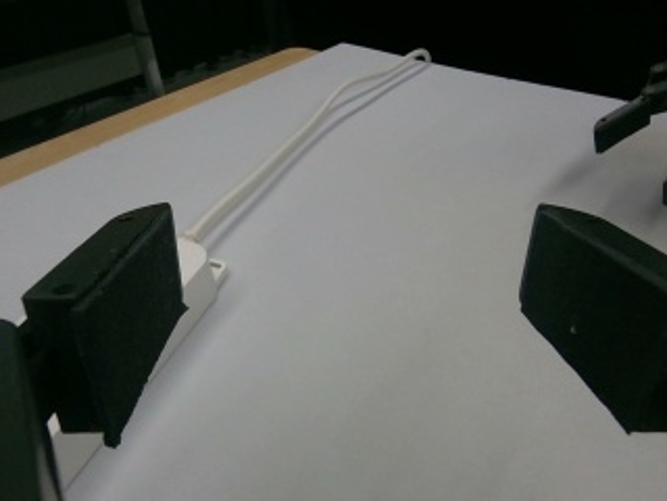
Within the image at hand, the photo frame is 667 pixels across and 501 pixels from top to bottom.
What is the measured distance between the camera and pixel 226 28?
7.086 ft

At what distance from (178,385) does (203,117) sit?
0.338 meters

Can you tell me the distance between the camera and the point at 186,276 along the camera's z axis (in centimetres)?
25.1

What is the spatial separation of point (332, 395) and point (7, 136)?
1802mm

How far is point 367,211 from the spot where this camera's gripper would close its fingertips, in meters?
0.247

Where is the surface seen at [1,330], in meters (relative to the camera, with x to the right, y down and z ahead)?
(-0.050, 0.012, 0.066)

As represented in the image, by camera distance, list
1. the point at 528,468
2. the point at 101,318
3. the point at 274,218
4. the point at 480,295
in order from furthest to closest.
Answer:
the point at 274,218, the point at 480,295, the point at 528,468, the point at 101,318

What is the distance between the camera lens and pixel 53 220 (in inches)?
13.32

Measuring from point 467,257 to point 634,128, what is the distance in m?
0.156

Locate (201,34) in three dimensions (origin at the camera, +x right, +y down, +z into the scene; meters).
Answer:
(-0.620, -1.009, 2.088)

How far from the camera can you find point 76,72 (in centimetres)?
144.3

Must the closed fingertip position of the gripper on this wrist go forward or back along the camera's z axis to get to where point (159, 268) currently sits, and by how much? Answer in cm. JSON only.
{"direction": "back", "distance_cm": 1.9}

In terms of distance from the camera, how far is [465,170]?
1.317 ft

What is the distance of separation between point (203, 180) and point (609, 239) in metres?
0.350

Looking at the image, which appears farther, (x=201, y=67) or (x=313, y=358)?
(x=201, y=67)

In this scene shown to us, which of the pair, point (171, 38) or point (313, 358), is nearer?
point (313, 358)

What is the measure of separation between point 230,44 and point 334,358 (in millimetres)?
2293

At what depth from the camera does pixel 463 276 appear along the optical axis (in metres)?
0.297

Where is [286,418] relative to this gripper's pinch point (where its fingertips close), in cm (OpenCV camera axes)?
(-2.9, 8.0, 10.9)

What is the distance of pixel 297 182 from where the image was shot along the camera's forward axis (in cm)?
38.9

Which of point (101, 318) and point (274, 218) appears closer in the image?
point (101, 318)

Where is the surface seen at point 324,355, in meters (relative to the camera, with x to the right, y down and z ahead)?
(-0.005, 0.058, 0.249)

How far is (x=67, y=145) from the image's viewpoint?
469 millimetres

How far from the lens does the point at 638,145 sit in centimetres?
43.0

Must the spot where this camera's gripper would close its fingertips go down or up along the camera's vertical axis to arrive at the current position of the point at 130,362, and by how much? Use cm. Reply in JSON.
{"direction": "down", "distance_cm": 1.8}

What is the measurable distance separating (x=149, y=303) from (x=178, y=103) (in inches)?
21.34

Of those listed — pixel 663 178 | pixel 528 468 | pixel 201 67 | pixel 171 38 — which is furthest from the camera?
pixel 201 67
